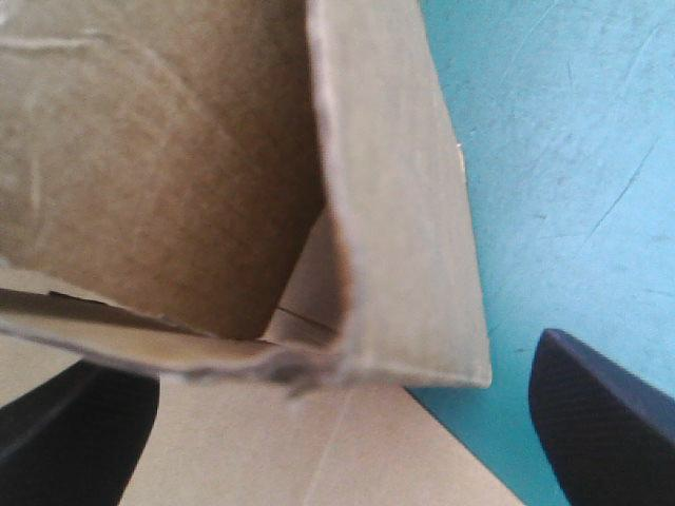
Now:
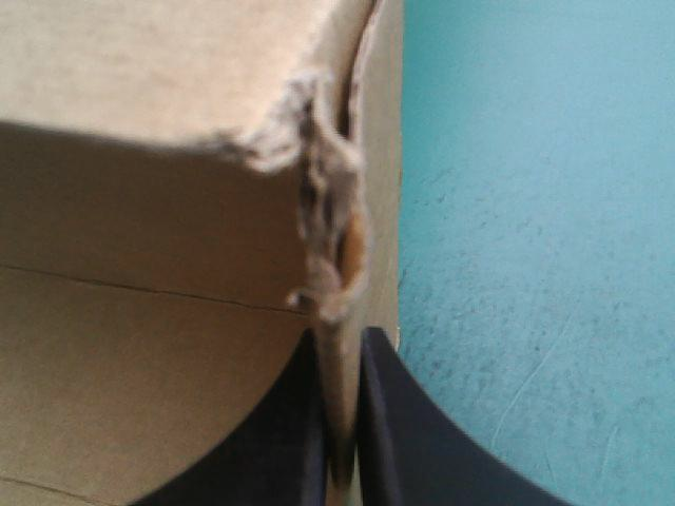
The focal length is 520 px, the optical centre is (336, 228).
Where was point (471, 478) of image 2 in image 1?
on the gripper
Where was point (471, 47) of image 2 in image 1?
out of view
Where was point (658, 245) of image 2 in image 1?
out of view
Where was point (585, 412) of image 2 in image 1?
[626, 18]
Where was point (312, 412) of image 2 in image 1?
on the gripper
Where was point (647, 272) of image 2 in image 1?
out of view
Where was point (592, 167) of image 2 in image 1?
out of view
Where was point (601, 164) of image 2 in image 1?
out of view
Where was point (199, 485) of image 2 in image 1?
on the gripper
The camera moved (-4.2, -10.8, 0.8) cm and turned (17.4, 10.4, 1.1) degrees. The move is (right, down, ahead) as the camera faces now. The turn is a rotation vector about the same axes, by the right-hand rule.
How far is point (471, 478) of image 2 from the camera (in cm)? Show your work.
In image 1: it moves with the camera, so can't triangulate
Depth by eye ≈ 6.5 cm
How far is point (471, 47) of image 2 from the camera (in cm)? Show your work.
In image 1: out of view, so can't triangulate
Depth by eye ≈ 38.3 cm
